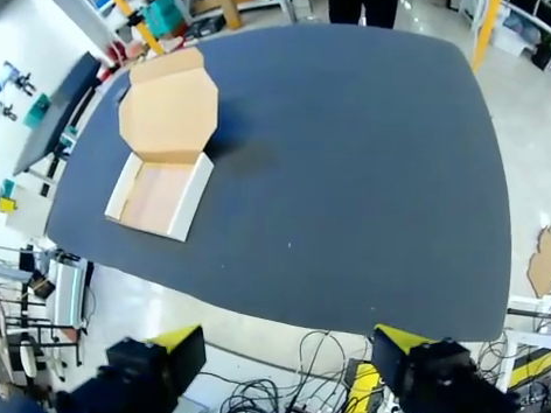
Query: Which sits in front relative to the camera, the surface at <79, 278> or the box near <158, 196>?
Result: the box near <158, 196>
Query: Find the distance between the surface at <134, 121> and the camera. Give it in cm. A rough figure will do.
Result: 41cm
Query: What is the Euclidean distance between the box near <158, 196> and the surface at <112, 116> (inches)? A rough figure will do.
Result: 18in
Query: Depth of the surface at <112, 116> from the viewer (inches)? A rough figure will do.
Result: 25in
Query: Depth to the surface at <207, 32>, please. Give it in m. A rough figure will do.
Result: 2.06m
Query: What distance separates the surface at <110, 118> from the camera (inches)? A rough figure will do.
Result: 25in
